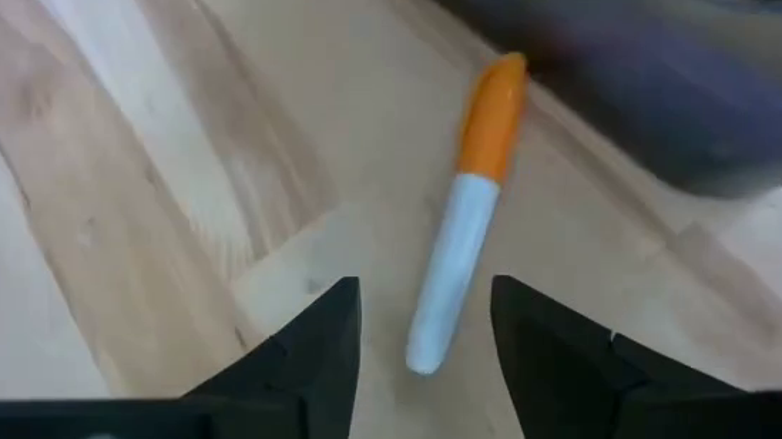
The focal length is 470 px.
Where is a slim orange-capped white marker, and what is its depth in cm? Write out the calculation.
Position in the image: (462, 240)
Edges: (429, 373), (510, 53)
Size in the image = √((510 − 429)² + (373 − 53)²) = 330 px
Physical size ≈ 8.7 cm
Depth = focal length × physical size ÷ size in the image = 470 × 8.7 ÷ 330 = 12.4 cm
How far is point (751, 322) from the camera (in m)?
0.11
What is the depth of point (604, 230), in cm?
12.3
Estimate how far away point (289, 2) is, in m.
0.16
